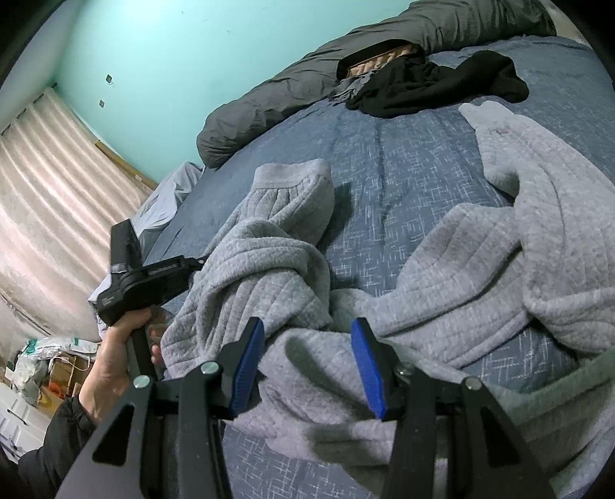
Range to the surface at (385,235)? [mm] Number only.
230
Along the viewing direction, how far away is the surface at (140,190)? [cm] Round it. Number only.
160
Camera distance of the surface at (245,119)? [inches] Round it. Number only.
34
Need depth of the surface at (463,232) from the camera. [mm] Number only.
127
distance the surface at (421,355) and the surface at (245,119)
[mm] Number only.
1053
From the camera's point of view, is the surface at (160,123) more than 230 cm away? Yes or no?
No.
